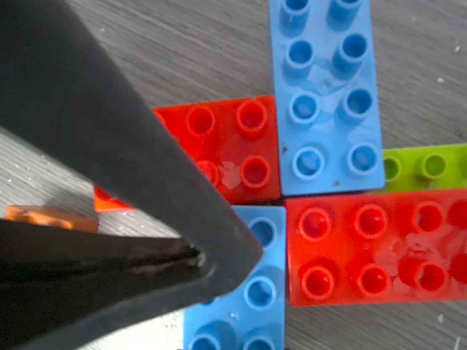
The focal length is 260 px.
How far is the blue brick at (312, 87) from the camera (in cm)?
7.6
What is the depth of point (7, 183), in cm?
13.8
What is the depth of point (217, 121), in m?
0.081
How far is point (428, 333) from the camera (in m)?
0.115
